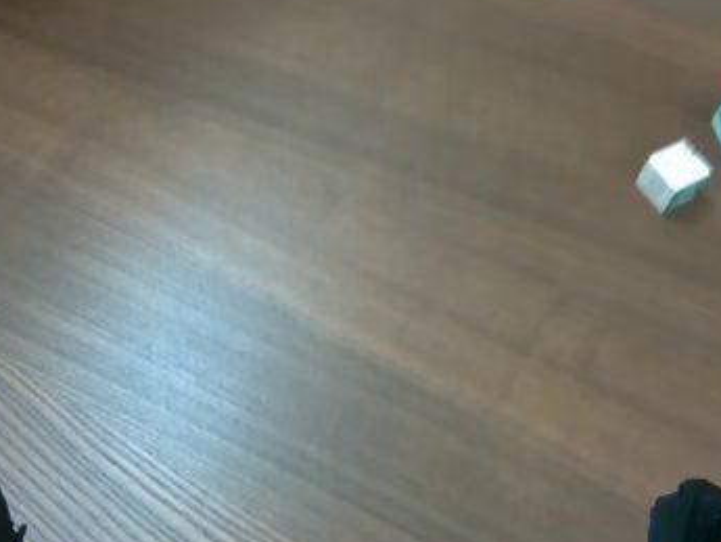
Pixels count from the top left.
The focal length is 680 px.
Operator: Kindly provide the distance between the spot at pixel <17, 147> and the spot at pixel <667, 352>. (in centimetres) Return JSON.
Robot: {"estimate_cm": 49.4}
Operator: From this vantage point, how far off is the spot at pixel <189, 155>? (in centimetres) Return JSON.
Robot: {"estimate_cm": 51.5}
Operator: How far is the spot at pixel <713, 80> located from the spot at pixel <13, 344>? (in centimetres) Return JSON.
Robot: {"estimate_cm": 55.7}
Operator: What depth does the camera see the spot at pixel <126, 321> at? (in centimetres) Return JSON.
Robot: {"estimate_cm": 45.0}
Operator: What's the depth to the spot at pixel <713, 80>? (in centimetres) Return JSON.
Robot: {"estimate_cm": 54.1}
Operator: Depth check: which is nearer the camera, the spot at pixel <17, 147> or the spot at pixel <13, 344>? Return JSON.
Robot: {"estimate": "spot at pixel <13, 344>"}
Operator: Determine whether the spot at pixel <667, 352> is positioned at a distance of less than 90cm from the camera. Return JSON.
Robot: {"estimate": true}
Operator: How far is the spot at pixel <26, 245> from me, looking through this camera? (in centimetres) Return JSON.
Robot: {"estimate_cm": 48.1}
